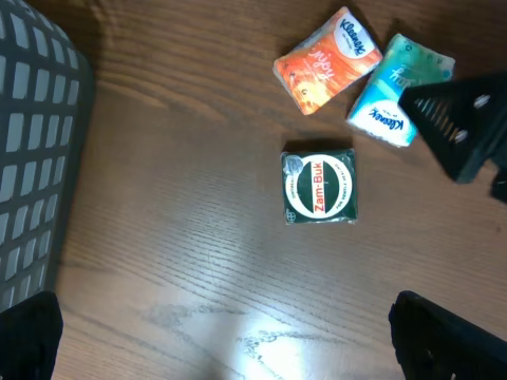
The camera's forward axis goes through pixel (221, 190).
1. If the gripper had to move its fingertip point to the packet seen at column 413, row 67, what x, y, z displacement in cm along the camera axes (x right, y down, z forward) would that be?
(14.8, -12.9, 16.7)
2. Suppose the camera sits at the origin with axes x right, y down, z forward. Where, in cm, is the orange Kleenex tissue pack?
(9.2, -10.7, 27.0)
